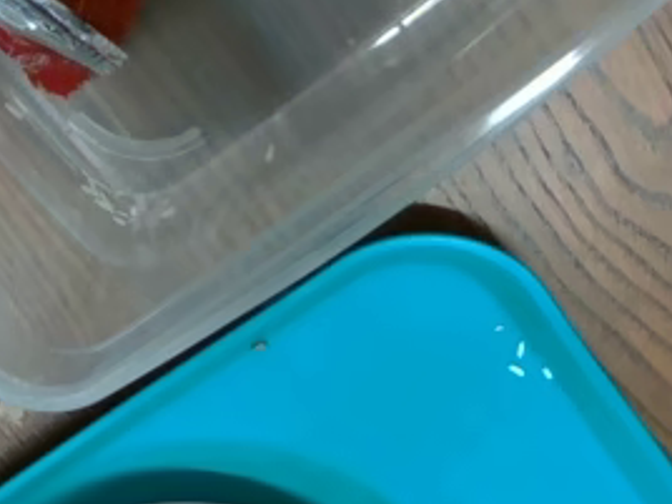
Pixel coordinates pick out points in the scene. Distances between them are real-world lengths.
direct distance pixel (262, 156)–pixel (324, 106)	2.5 centimeters.
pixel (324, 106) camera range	25.2 centimeters.
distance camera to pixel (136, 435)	28.8 centimeters.
